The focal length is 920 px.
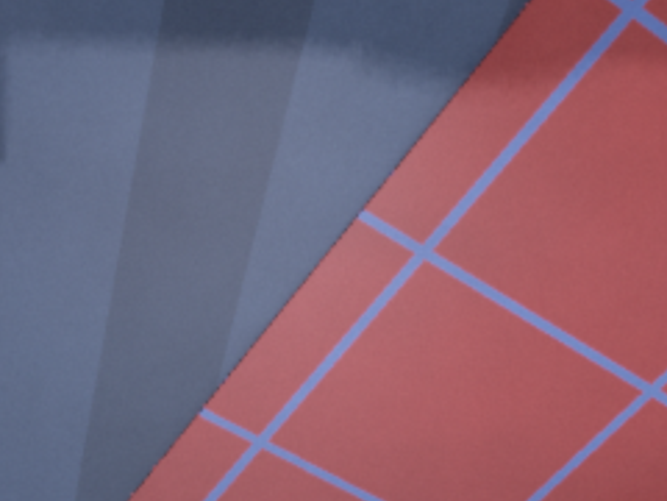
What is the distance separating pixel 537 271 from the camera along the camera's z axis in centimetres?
13.2

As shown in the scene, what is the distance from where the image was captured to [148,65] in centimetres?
11.8

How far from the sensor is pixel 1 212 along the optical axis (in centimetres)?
13.1

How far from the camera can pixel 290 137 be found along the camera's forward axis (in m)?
0.123

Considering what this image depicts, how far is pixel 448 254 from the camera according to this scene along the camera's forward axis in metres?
0.131

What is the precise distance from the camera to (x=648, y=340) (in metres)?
0.138

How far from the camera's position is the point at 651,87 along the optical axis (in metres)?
0.116
